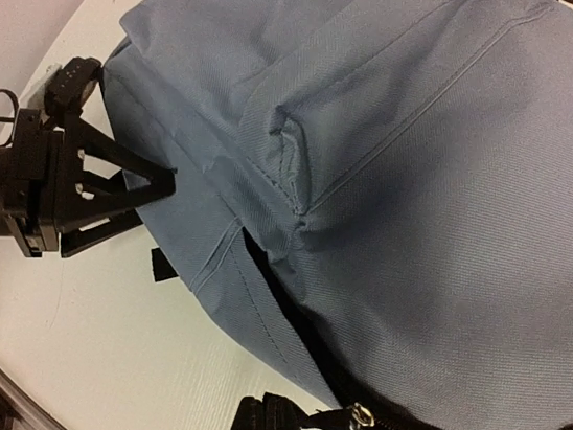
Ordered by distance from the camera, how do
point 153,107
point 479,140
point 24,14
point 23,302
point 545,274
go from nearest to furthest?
point 545,274, point 479,140, point 153,107, point 23,302, point 24,14

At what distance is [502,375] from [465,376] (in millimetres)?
21

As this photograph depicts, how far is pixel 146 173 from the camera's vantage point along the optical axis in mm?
213

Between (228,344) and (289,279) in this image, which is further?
(228,344)

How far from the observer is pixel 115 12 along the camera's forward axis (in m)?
0.424

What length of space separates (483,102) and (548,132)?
1.83 inches

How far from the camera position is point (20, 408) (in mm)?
258

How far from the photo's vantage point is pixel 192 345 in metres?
0.254

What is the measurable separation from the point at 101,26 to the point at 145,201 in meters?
0.377

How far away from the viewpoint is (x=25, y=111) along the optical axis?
0.152 meters

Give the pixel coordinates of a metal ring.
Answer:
(360, 417)

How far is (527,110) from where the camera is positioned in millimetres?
188

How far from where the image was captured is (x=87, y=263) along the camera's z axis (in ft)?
0.979

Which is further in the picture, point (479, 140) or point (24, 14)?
point (24, 14)

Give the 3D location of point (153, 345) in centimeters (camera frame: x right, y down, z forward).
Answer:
(-10.6, 10.4, 26.1)

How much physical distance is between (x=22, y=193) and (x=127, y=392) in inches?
7.50

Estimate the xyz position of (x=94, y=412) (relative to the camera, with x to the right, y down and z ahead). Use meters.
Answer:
(-0.168, 0.172, 0.251)

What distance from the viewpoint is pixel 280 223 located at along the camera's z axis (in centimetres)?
20.9
